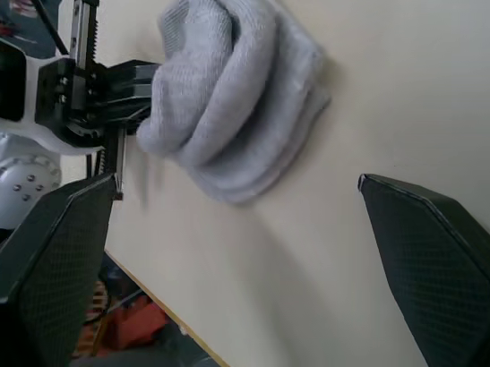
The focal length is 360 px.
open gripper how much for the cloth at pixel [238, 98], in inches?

3.1 in

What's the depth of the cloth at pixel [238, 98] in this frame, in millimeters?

117 mm

